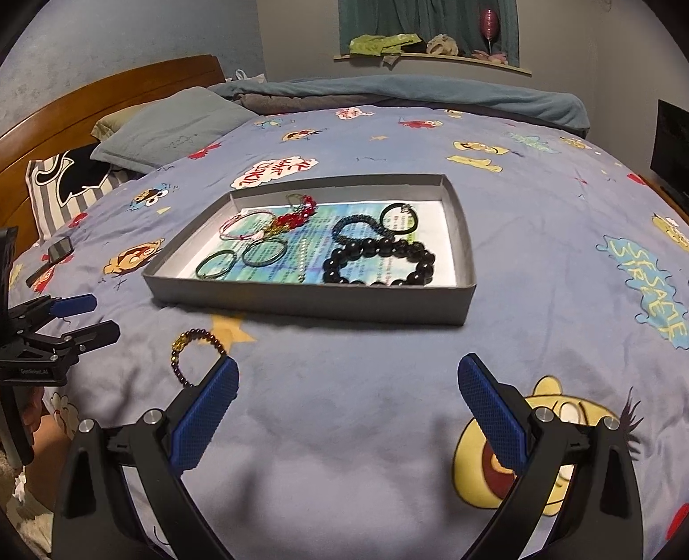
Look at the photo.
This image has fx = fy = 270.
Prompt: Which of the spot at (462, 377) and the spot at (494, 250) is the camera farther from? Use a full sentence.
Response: In this photo, of the spot at (462, 377) and the spot at (494, 250), the more distant one is the spot at (494, 250).

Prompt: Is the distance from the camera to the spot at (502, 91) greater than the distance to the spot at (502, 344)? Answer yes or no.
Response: yes

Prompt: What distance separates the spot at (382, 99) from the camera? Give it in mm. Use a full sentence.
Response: The estimated depth of the spot at (382, 99) from the camera is 980 mm.

